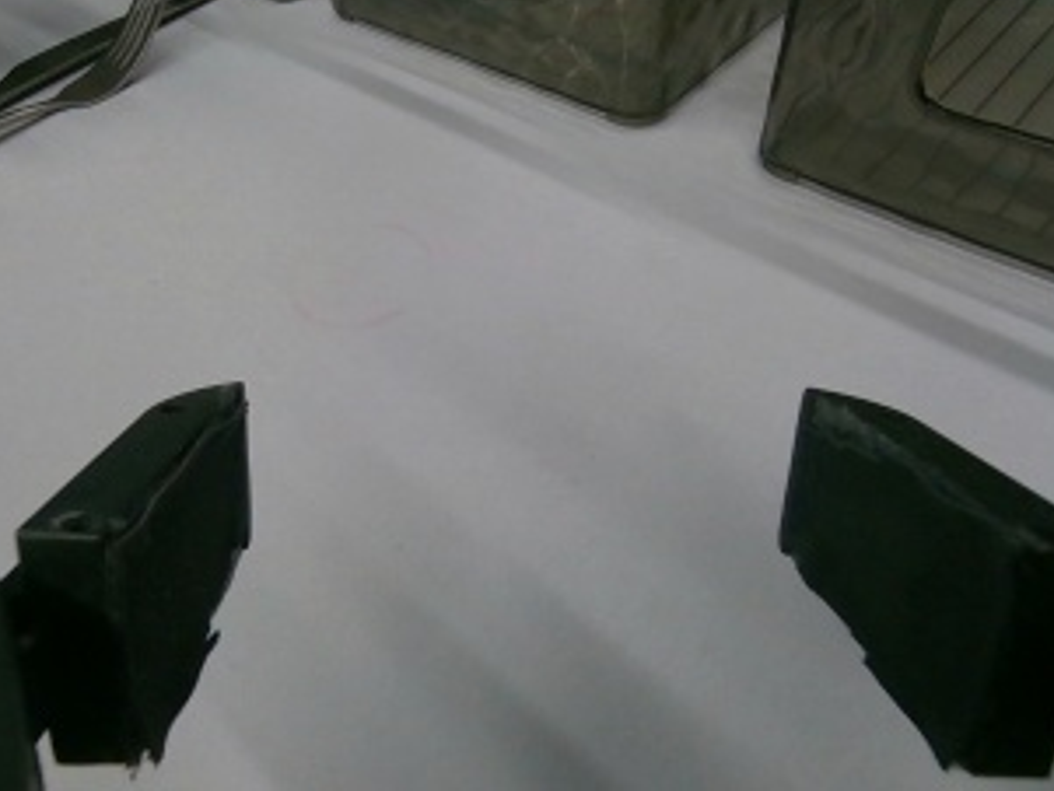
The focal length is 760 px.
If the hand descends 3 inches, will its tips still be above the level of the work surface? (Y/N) N
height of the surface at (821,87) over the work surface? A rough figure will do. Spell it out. one inch
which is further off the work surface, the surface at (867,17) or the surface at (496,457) the surface at (867,17)
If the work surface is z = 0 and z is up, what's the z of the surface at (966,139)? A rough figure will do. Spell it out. one inch
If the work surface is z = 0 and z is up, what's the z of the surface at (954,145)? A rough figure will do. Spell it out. one inch
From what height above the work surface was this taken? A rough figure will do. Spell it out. five inches
